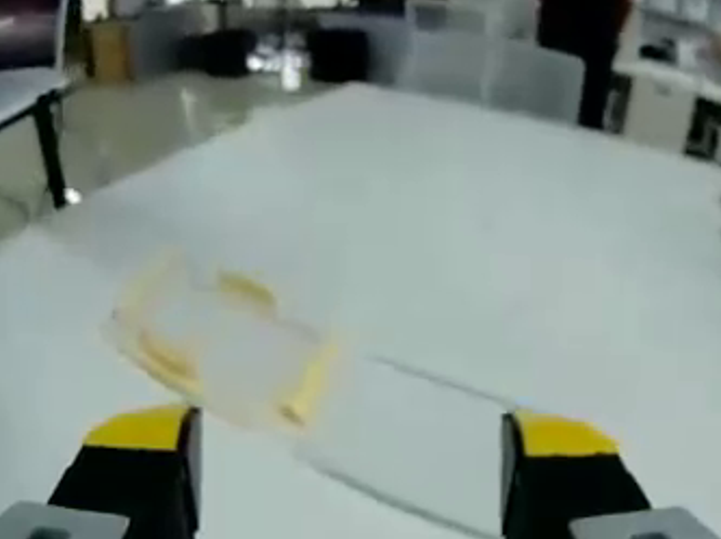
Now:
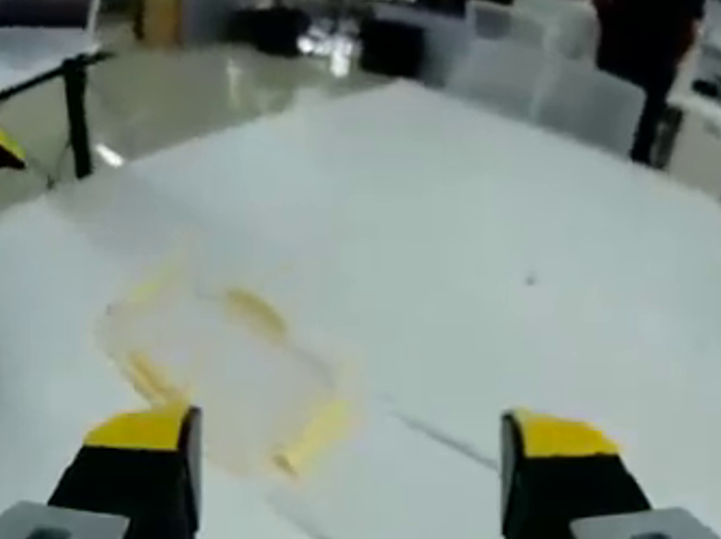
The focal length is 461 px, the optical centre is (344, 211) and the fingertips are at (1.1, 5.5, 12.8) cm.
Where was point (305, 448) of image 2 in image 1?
[305, 397]
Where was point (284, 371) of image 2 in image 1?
[279, 339]
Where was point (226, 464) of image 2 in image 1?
[234, 420]
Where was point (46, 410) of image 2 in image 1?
[68, 404]
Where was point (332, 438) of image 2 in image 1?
[328, 388]
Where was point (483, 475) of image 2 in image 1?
[474, 407]
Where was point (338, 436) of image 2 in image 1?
[334, 385]
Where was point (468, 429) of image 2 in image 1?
[453, 369]
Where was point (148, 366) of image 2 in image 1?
[159, 351]
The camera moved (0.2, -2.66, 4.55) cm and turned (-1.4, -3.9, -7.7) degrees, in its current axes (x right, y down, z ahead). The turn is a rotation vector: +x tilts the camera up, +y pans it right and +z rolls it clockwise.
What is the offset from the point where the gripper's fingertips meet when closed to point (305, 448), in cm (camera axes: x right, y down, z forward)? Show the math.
In image 1: (305, 397)
Lens distortion: too large to triangulate
Estimated depth ≈ 25.8 cm
Right of the camera ≈ -2.4 cm
Down from the camera ≈ 14.7 cm
From the fingertips = (right, down, depth) − fingertips = (-2.4, 14.7, 25.8) − (1.1, 5.5, 12.8) = (-3.5, 9.2, 13.0) cm
Would the fingertips close on that exact spot? no
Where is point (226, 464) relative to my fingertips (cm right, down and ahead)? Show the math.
In image 1: (234, 420)
Lens distortion: too large to triangulate
Estimated depth ≈ 24.2 cm
Right of the camera ≈ -7.2 cm
Down from the camera ≈ 15.3 cm
From the fingertips = (right, down, depth) − fingertips = (-7.2, 15.3, 24.2) − (1.1, 5.5, 12.8) = (-8.3, 9.8, 11.4) cm
Would the fingertips close on that exact spot? no
